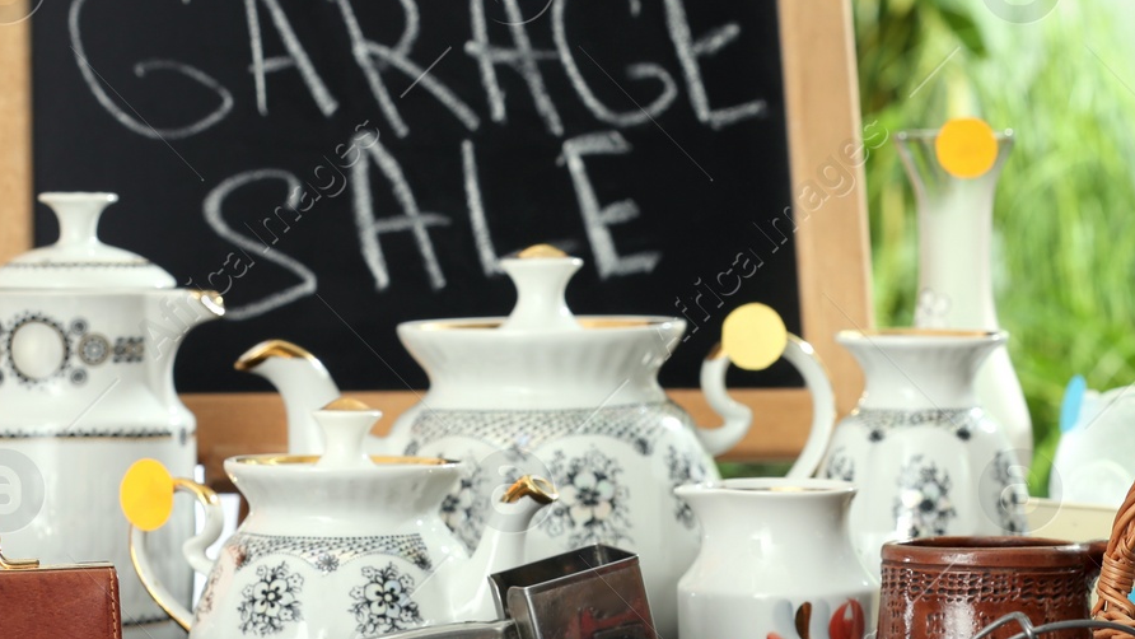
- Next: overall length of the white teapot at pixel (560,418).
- Tip to tip, the white teapot at pixel (560,418) measures about 0.25 metres.
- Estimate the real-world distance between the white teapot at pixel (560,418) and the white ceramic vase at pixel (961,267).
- The straight-line distance between the white teapot at pixel (560,418) and the white ceramic vase at pixel (961,267) is 0.25 metres.
